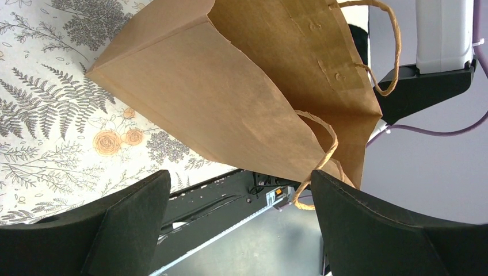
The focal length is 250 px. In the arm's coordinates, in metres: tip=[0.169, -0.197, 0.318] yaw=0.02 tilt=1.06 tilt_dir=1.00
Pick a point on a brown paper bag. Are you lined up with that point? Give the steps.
Brown paper bag: pixel (214, 64)
Going straight down, the gripper lands at: (96, 143)
Gap right in the image ≈ 0.007 m
Gap up in the image ≈ 0.071 m
Image right, in the arm's axes = (cos(yaw), sin(yaw)) = (cos(0.02), sin(0.02)) = (1.000, 0.020)
Image up, in the arm's axes = (-sin(yaw), cos(yaw)) = (-0.020, 1.000)
Move = gap right × image right + gap up × image up = 0.007 × (1.000, 0.020) + 0.071 × (-0.020, 1.000) = (0.006, 0.071) m
New position = tip + move = (0.169, -0.197) + (0.006, 0.071) = (0.175, -0.126) m
Distance to move = √(0.006² + 0.071²) = 0.071 m
Lined up (within 0.02 m)? 0.071 ≥ 0.02, so no
